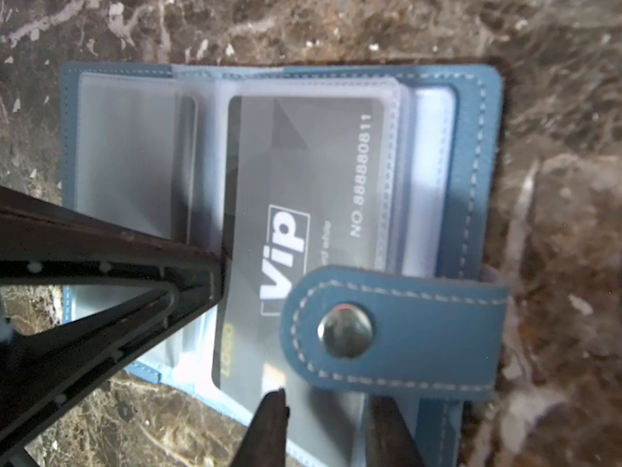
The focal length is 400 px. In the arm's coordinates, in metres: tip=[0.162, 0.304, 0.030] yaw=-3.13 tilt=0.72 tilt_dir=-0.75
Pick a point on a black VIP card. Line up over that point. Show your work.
Black VIP card: pixel (312, 158)
Spot straight below the gripper: (332, 400)
Error right in the image ≈ -0.004 m
Error up in the image ≈ 0.056 m
Image right, in the arm's axes = (cos(yaw), sin(yaw)) = (cos(-3.13), sin(-3.13)) = (-1.000, -0.012)
Image up, in the arm's axes = (-sin(yaw), cos(yaw)) = (0.012, -1.000)
Move = error right × image right + error up × image up = -0.004 × (-1.000, -0.012) + 0.056 × (0.012, -1.000) = (0.005, -0.056) m
Goal = tip + move = (0.162, 0.304) + (0.005, -0.056) = (0.167, 0.248) m
Distance to move = √(0.005² + (-0.056)²) = 0.056 m
Lined up before the move (within 0.02 m)? 0.056 ≥ 0.02, so no
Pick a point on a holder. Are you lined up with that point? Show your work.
Holder: pixel (467, 108)
Spot straight below the gripper: (332, 400)
Error right in the image ≈ 0.032 m
Error up in the image ≈ 0.066 m
Image right, in the arm's axes = (cos(yaw), sin(yaw)) = (cos(-3.13), sin(-3.13)) = (-1.000, -0.012)
Image up, in the arm's axes = (-sin(yaw), cos(yaw)) = (0.012, -1.000)
Move = error right × image right + error up × image up = 0.032 × (-1.000, -0.012) + 0.066 × (0.012, -1.000) = (-0.031, -0.066) m
Goal = tip + move = (0.162, 0.304) + (-0.031, -0.066) = (0.131, 0.238) m
Distance to move = √((-0.031)² + (-0.066)²) = 0.073 m
Lined up (within 0.02 m)? 0.073 ≥ 0.02, so no
